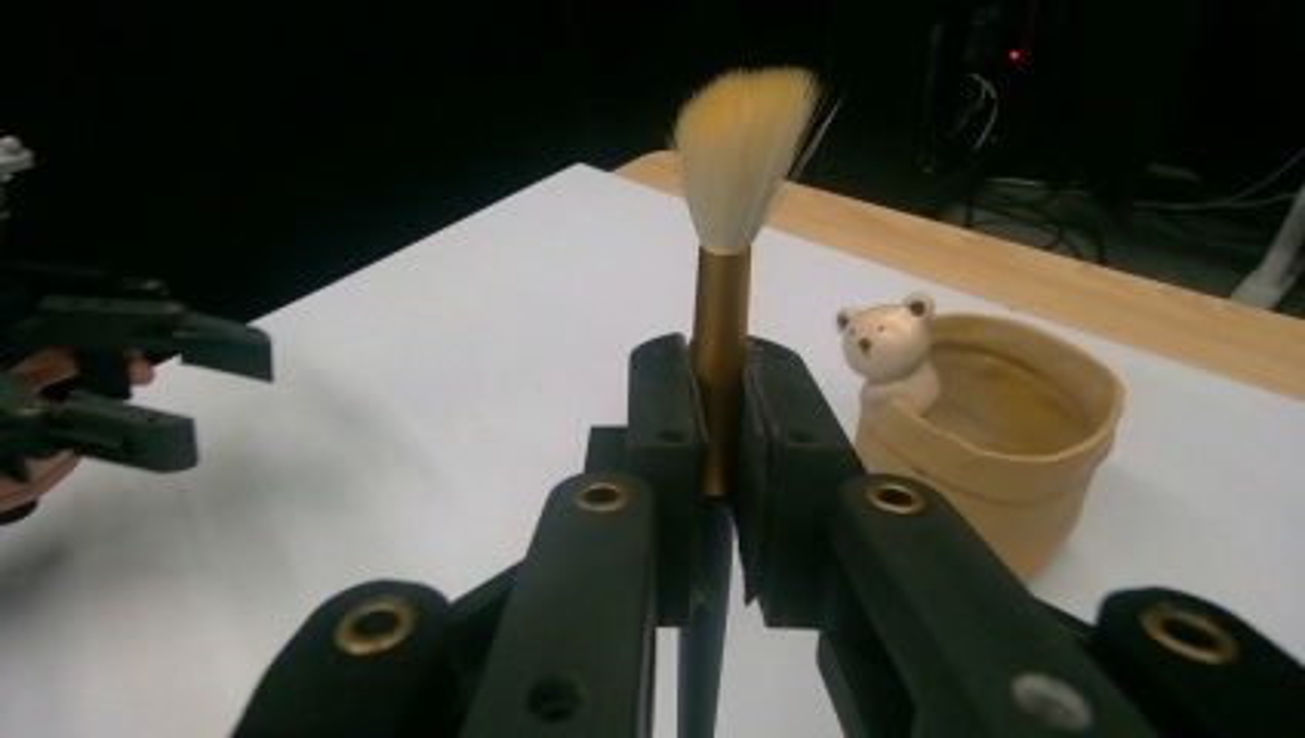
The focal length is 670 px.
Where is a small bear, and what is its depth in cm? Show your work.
Position in the image: (884, 330)
Endpoints: (849, 356), (929, 353)
Apparent size = √((929 - 849)² + (356 - 353)²) = 80 px
Physical size ≈ 2.5 cm
Depth = focal length × physical size / apparent size = 670 × 2.5 / 80 = 20.9 cm
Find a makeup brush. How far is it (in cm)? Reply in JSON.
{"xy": [740, 139], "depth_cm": 8.6}
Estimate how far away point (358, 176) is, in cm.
107.5
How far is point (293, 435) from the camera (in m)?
0.38
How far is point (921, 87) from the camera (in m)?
1.46
